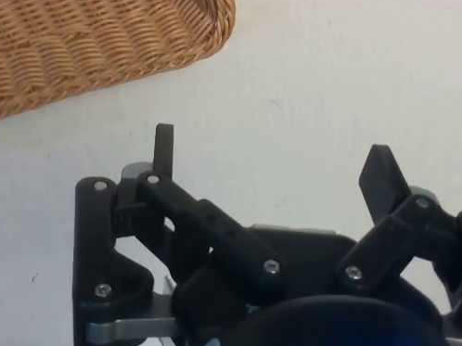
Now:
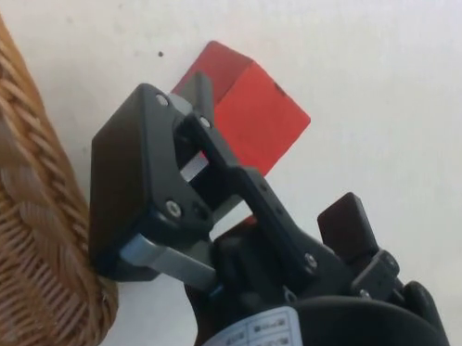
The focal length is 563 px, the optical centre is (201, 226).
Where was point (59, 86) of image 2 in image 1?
out of view
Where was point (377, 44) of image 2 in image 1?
out of view
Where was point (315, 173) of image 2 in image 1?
out of view
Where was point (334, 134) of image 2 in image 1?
out of view
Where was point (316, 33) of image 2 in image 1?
out of view
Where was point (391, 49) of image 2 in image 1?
out of view
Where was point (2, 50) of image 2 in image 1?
out of view
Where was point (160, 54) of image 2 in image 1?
out of view
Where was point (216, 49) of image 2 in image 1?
out of view
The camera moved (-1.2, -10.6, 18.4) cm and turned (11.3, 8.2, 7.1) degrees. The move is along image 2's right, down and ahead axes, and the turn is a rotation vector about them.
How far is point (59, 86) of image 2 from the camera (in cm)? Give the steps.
Same point in image 1: out of view, so can't triangulate
Estimated depth ≈ 27.9 cm
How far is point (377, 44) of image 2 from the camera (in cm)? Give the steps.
Same point in image 1: out of view, so can't triangulate
Estimated depth ≈ 33.5 cm
